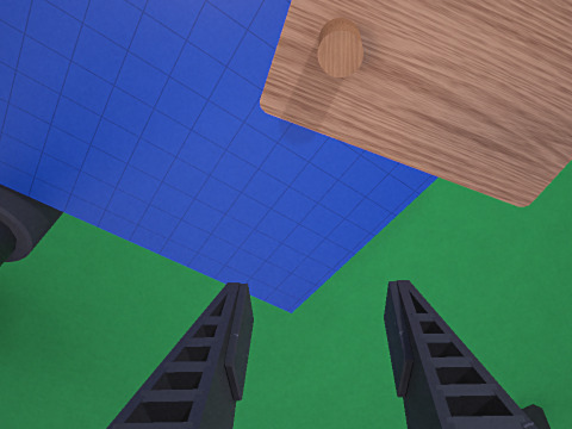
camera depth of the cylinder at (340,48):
27 centimeters
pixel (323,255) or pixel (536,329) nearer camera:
pixel (323,255)
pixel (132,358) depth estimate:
201 centimeters
